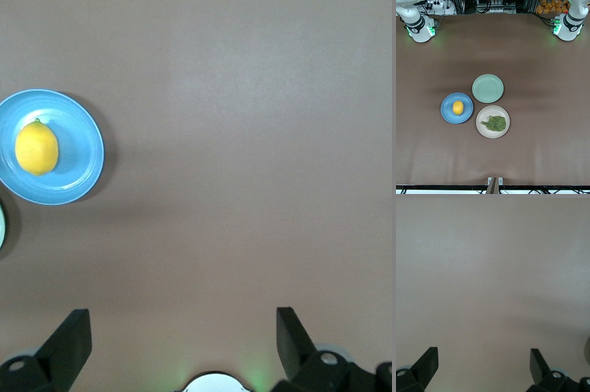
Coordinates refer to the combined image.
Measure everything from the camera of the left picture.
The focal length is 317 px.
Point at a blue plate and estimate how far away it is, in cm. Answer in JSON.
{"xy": [82, 168], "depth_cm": 56.7}
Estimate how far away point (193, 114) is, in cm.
56.0
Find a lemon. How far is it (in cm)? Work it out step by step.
Position in the image: (36, 149)
Edges: (20, 132), (54, 166)
Apparent span = √((54 - 20)² + (166 - 132)²) = 48 px
Real span ≈ 7.6 cm
Depth = focal length × real span / apparent span = 317 × 7.6 / 48 = 50.2 cm
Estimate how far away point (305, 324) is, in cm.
68.3
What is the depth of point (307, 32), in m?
0.53
